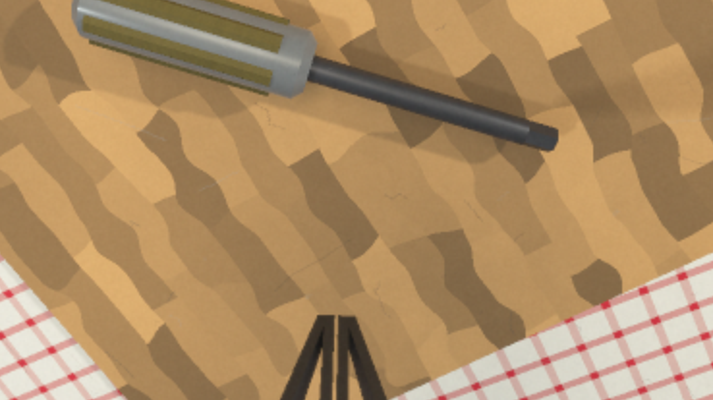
The screwdriver near (256, 51) lies roughly 8.9 cm from the fingertips.
The forward distance from the fingertips along the gripper's axis to point (561, 70) is 9.9 cm.
The arm's lateral step to align the jaws with point (561, 70) is 7.0 cm right.
To bring the jaws onto point (561, 70) vertically in the wrist view, the gripper should travel 2.2 cm up.
